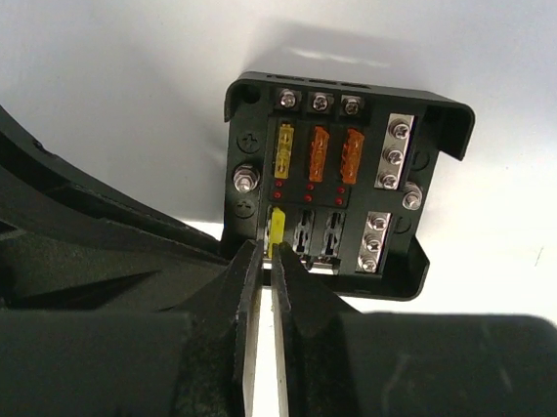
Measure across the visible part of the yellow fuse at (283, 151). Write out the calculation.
Actual size: about 2.0 cm
Edges: (281, 178), (287, 124)
Apparent size = sqrt((287 - 281)^2 + (178 - 124)^2) = 54 px
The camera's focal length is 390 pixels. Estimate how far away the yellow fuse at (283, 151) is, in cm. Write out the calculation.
Distance = focal length * actual size / apparent size = 390 * 2.0 / 54 = 14.4 cm
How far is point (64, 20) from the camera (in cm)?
15.1
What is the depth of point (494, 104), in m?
0.162
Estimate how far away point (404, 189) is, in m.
0.150
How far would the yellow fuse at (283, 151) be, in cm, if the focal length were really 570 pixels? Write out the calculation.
Distance = focal length * actual size / apparent size = 570 * 2.0 / 54 = 21.1 cm
